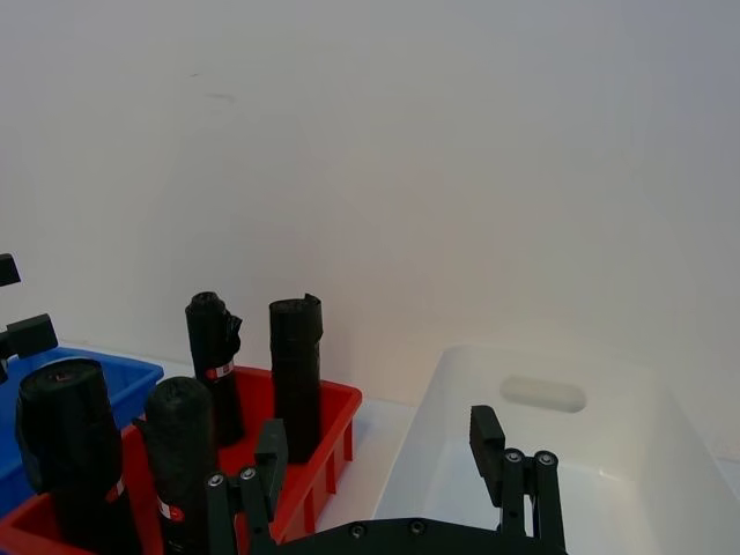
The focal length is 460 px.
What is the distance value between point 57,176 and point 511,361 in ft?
2.070

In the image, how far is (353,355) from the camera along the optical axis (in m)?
0.559

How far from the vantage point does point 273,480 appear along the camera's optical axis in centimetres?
14.0

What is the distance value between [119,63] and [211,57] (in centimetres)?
12.8

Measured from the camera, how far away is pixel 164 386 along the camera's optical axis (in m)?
0.278

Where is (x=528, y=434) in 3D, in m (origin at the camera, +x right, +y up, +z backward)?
(0.162, -0.157, -0.455)

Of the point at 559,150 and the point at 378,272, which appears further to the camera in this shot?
the point at 378,272

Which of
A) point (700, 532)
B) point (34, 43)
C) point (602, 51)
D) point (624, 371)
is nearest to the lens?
point (700, 532)

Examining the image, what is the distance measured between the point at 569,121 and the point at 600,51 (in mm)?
60

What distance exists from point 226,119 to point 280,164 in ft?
0.271

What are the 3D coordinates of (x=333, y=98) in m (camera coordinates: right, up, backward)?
(-0.035, 0.186, -0.472)

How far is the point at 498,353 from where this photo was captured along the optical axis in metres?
0.451

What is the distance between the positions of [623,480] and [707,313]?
0.174 m

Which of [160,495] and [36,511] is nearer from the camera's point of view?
[160,495]

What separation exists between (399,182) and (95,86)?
40.3 centimetres

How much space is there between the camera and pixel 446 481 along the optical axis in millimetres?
429

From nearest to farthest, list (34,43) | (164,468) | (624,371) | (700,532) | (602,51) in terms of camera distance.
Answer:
(164,468) → (700,532) → (602,51) → (624,371) → (34,43)

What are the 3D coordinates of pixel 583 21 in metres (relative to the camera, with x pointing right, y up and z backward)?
(0.184, 0.219, -0.384)

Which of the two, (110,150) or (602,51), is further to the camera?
(110,150)

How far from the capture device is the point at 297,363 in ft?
1.368

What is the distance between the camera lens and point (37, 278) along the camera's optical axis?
2.247 feet

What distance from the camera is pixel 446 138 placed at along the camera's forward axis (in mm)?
448

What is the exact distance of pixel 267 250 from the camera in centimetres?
55.1
